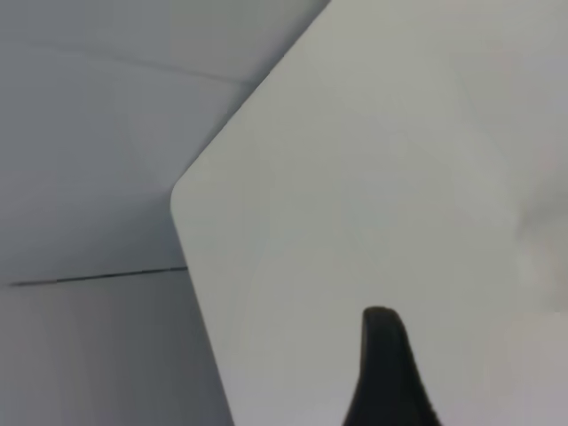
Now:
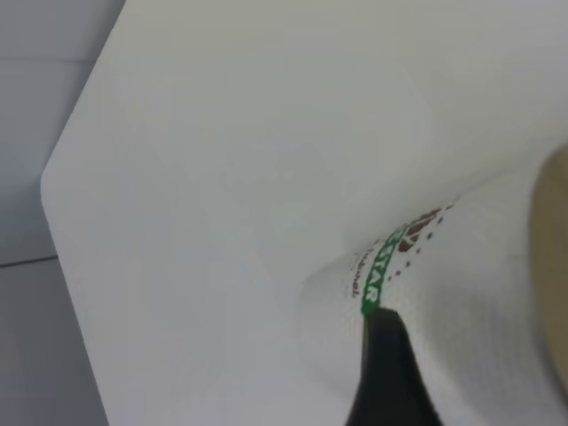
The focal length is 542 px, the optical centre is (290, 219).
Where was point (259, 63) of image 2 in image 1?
[441, 79]
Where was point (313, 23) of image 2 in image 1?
[498, 48]
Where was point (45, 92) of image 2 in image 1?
[209, 111]
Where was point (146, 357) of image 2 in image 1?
[289, 334]
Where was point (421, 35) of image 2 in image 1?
out of view
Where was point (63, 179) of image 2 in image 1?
[203, 188]
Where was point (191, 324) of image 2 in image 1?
[346, 298]
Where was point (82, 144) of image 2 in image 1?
[231, 156]
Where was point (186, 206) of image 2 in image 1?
[350, 198]
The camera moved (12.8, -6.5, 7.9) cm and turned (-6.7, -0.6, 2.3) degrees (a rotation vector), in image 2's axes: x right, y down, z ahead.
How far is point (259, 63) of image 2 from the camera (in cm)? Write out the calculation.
In image 1: (441, 79)
Lens distortion: small
Corrected for the turn = (441, 79) rotated by (6.7, 0.6, -2.3) degrees = (446, 2)
Disparity in x = 446 - 259 = 187 px
Pixels from centre = 446 - 290 = 156 px
Depth = (focal length * move right - pixels from centre * move ahead) / disparity = (542 * 12.8 - 156 * 7.9) / 187 = (6937.6 - 1232.4) / 187 = 5705.2 / 187 = 30.5 cm
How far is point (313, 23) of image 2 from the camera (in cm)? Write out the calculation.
In image 1: (498, 48)
Lens distortion: small
Corrected for the turn = (498, 48) rotated by (6.7, 0.6, -2.3) degrees = (506, -35)
Disparity in x = 506 - 313 = 193 px
Pixels from centre = 506 - 290 = 216 px
Depth = (focal length * move right - pixels from centre * move ahead) / disparity = (542 * 12.8 - 216 * 7.9) / 193 = (6937.6 - 1706.4) / 193 = 5231.2 / 193 = 27.1 cm
